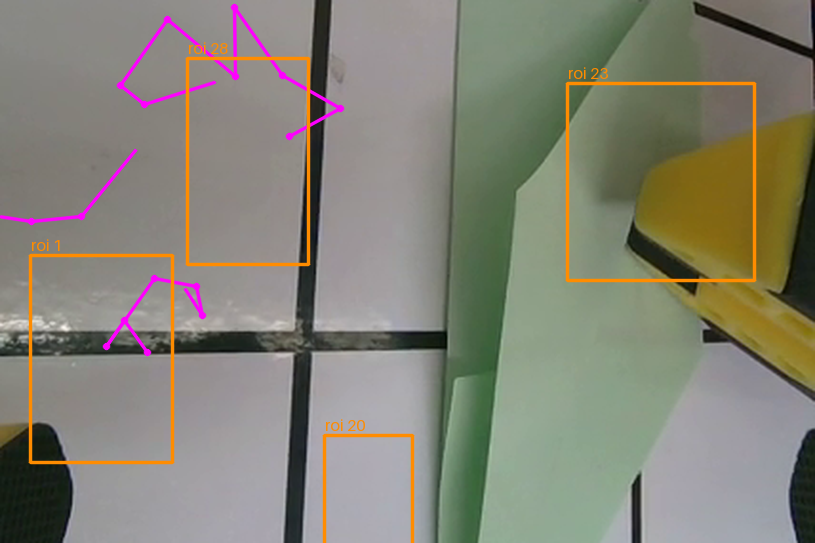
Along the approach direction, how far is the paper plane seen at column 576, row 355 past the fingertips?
82mm
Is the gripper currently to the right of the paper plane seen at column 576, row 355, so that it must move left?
no
